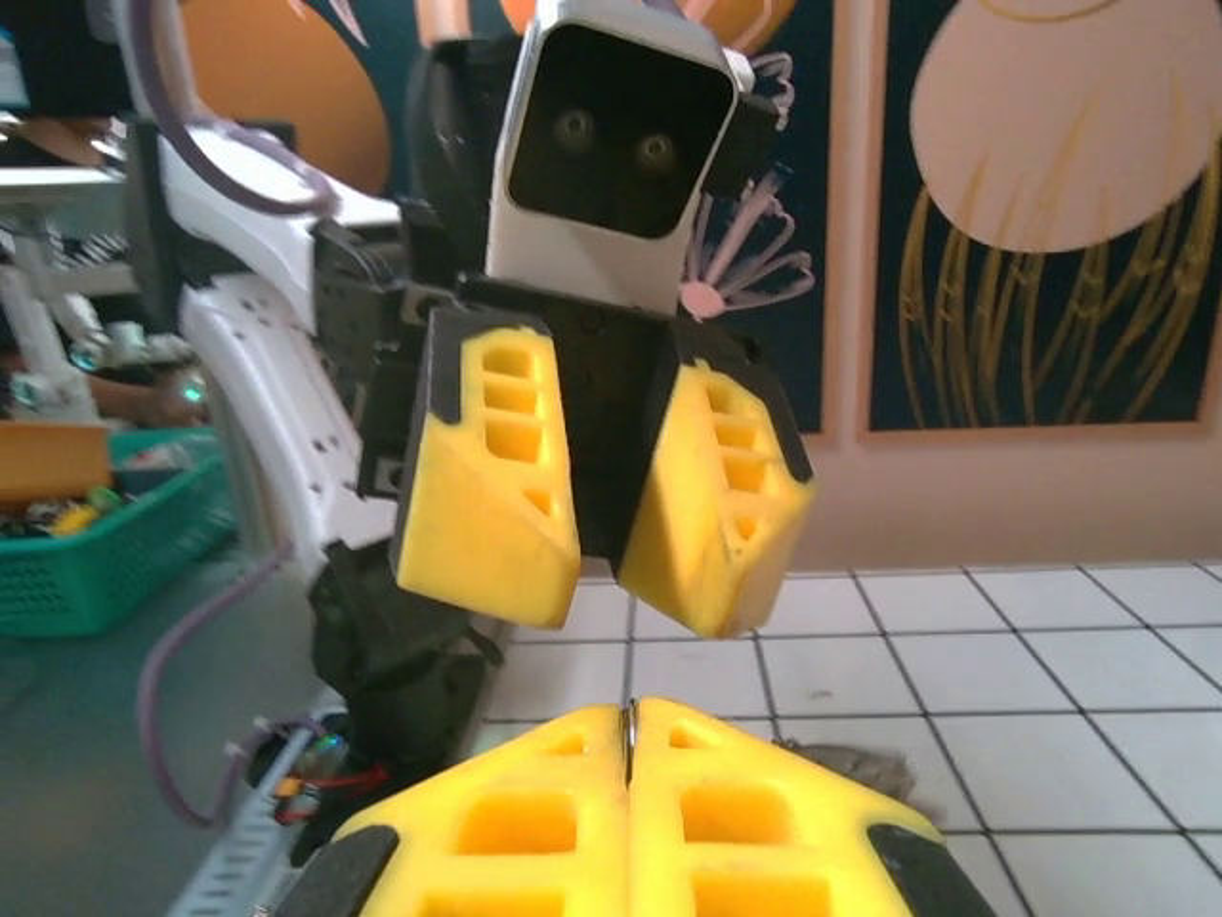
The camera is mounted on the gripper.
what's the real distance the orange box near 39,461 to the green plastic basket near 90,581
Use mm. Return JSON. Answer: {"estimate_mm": 154}
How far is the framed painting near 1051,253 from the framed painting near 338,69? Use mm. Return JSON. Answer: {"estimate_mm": 651}
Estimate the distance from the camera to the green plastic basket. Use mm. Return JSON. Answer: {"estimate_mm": 628}
